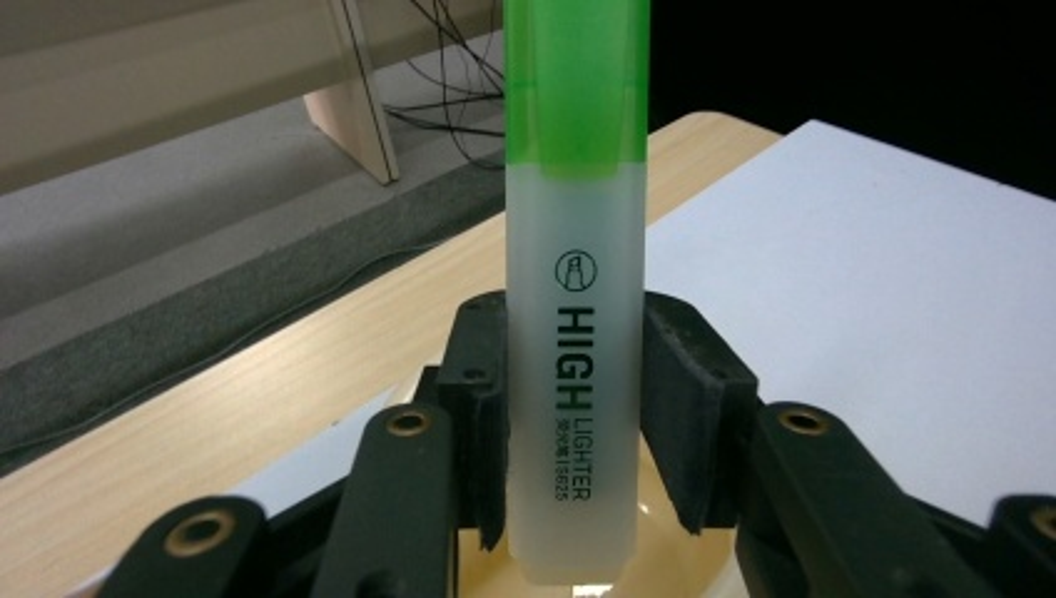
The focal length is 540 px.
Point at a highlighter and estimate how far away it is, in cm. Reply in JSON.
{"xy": [576, 41], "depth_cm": 8.1}
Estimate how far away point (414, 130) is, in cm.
186.0
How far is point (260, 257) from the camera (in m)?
1.433
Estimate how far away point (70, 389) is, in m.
1.158
